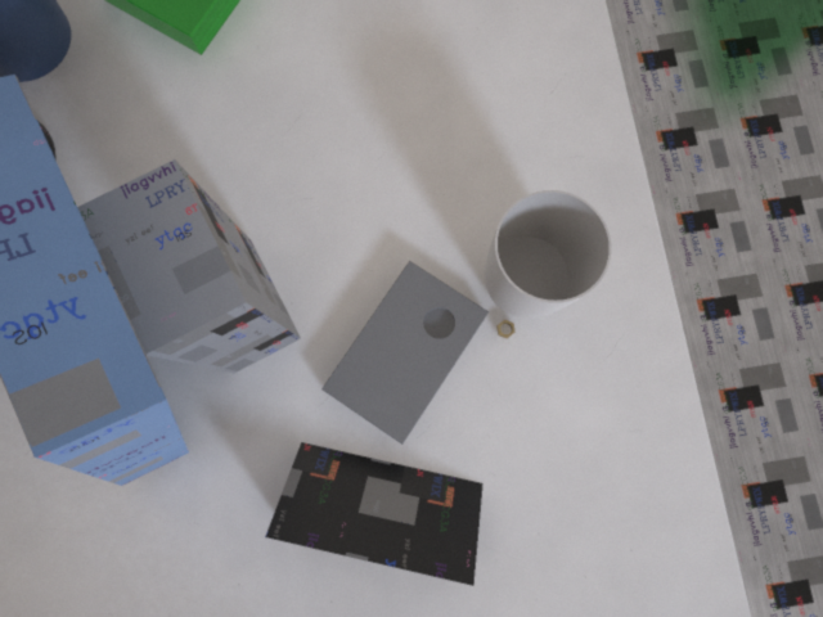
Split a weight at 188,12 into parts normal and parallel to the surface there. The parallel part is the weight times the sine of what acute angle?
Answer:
0°.
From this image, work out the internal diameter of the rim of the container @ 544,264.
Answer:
54 mm.
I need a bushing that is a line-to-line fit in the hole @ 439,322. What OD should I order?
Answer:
18 mm.
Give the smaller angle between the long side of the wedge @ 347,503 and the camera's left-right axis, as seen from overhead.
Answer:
12°.
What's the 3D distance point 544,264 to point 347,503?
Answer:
176 mm.
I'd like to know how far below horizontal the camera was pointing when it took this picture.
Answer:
81°.
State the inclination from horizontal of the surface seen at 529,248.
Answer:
0°.
